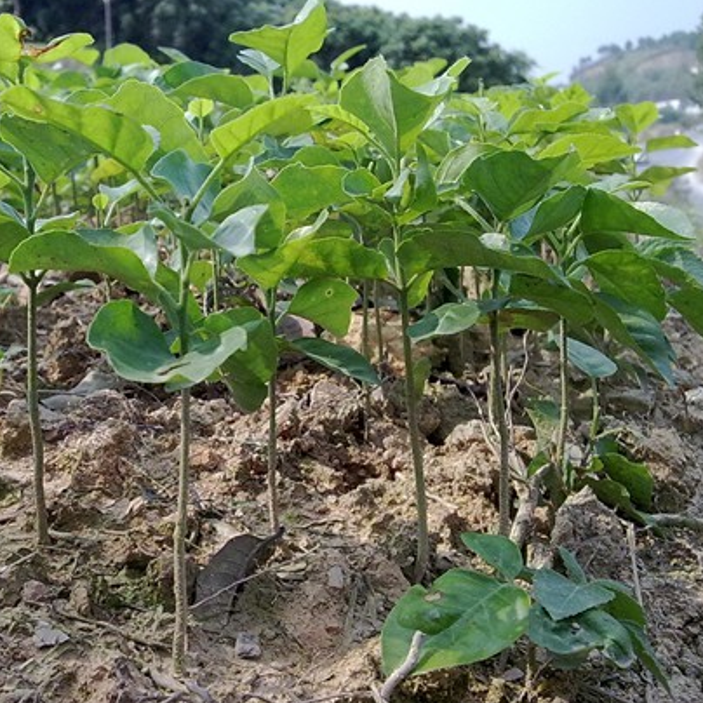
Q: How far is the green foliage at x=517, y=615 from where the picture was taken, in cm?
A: 71.3
